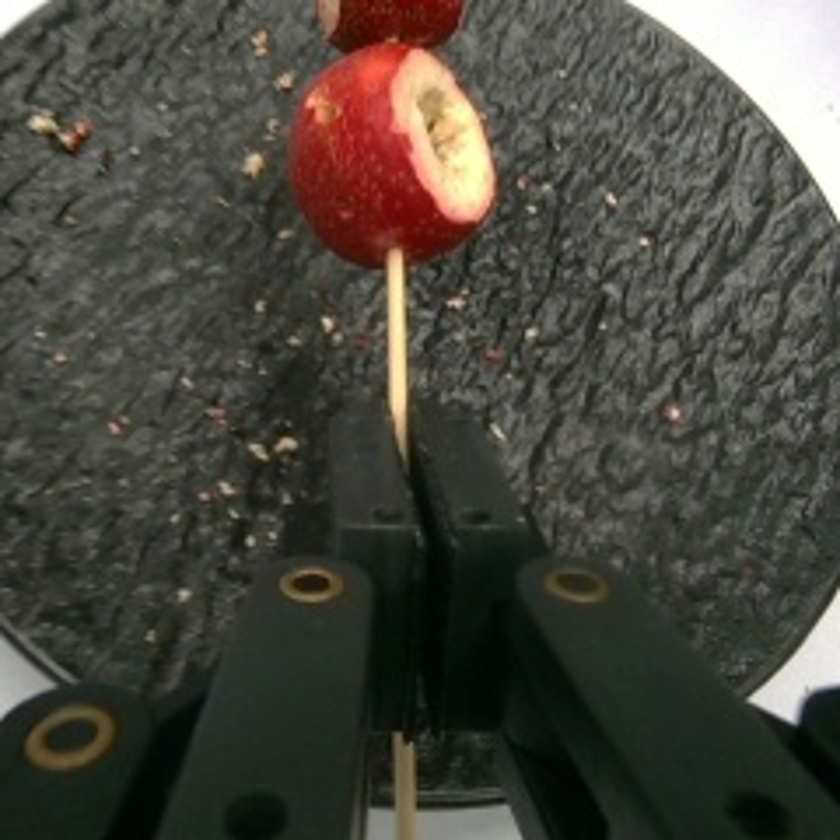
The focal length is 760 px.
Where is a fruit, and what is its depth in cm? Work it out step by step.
Location: (386, 145)
Endpoints: (298, 202), (473, 114)
Apparent size = sqrt((473 - 298)**2 + (202 - 114)**2) = 196 px
True size ~ 2.6 cm
Distance = focal length * true size / apparent size = 760 * 2.6 / 196 = 10.1 cm
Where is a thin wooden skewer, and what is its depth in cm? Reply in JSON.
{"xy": [397, 383], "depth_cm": 10.9}
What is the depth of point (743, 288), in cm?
17.2
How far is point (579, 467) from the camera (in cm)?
15.6
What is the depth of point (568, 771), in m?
0.067
